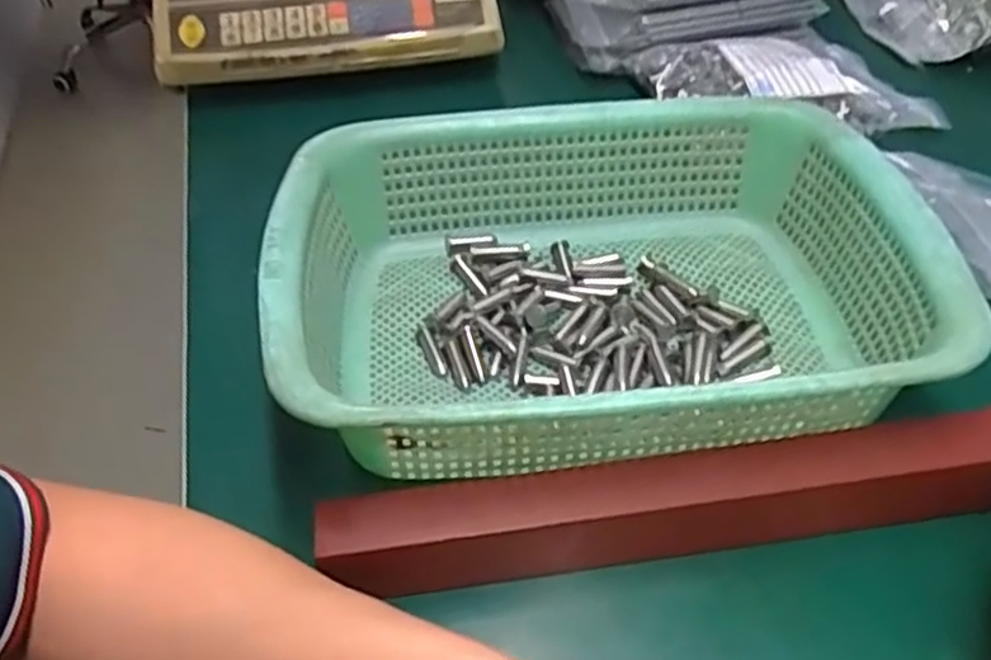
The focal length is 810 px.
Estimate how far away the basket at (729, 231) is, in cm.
39.1
